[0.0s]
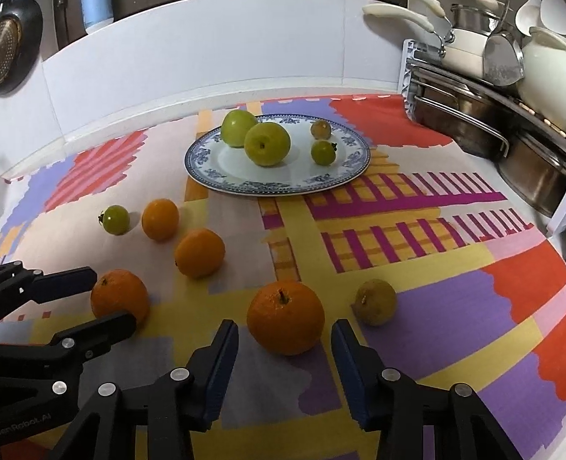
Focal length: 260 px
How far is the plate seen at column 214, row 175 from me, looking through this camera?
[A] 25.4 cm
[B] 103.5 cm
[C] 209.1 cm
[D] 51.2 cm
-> [A] 25.4 cm
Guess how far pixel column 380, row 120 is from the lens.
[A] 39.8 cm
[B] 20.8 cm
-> [A] 39.8 cm
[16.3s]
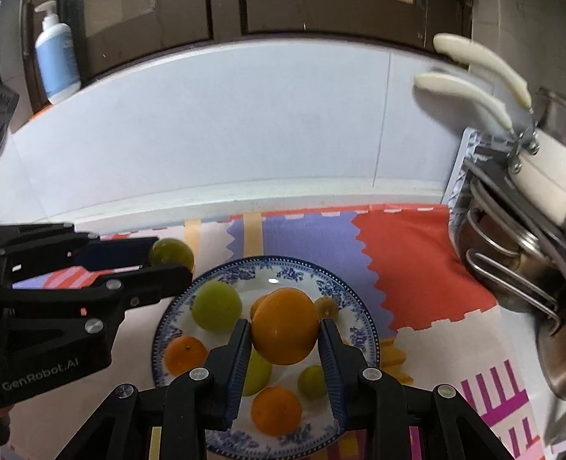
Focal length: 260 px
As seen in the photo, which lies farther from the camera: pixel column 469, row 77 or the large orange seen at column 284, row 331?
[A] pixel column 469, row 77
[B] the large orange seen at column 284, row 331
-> [A] pixel column 469, row 77
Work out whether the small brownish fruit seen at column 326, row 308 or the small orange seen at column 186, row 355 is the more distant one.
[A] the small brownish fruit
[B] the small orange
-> [A] the small brownish fruit
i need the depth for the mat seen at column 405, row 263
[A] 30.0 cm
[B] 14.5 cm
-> [A] 30.0 cm
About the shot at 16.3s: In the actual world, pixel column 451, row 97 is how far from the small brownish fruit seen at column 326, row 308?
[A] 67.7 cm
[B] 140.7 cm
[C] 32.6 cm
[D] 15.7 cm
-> [C] 32.6 cm
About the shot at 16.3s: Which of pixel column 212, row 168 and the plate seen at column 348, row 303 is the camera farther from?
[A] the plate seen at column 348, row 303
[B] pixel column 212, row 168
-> [B] pixel column 212, row 168
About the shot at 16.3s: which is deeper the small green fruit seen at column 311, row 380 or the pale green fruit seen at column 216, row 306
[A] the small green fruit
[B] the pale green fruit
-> [B] the pale green fruit
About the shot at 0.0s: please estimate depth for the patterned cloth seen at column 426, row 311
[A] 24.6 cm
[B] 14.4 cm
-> [B] 14.4 cm
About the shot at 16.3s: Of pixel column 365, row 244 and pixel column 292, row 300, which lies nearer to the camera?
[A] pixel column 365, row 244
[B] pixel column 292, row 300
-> [B] pixel column 292, row 300
